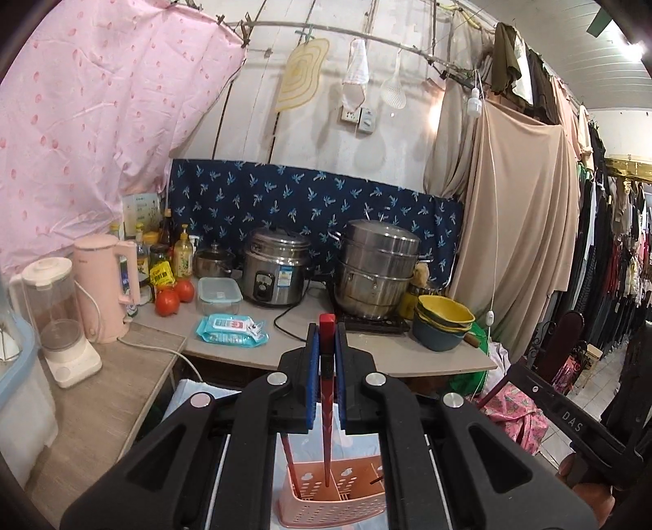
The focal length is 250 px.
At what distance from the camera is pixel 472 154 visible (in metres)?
1.010

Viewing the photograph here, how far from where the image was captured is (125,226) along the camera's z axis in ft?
2.409

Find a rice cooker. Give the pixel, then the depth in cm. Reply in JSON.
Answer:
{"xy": [275, 271], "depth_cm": 84.2}

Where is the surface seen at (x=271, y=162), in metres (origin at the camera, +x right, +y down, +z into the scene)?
(-0.263, -0.486, 1.106)

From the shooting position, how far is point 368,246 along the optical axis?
2.625 feet

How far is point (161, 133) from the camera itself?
2.377ft

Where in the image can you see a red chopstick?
(326, 408)

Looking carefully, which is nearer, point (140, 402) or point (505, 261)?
point (140, 402)

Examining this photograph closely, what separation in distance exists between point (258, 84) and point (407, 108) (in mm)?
782

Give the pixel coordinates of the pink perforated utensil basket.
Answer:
(334,502)

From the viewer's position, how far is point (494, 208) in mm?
1007

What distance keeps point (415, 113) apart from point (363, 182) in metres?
0.549

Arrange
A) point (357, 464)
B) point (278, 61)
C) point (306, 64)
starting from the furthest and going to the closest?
point (278, 61) > point (306, 64) > point (357, 464)

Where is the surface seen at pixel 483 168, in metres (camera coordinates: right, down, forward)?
(0.763, -0.467, 0.984)

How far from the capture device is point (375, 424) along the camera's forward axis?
6.3 centimetres

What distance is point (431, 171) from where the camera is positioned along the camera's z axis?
46.73 inches

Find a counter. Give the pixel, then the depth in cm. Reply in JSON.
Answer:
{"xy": [285, 338], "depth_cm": 72.5}

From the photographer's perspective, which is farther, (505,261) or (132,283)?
(505,261)

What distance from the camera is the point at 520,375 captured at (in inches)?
6.29

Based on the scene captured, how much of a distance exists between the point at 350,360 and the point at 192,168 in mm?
1173

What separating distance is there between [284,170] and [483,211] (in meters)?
0.956
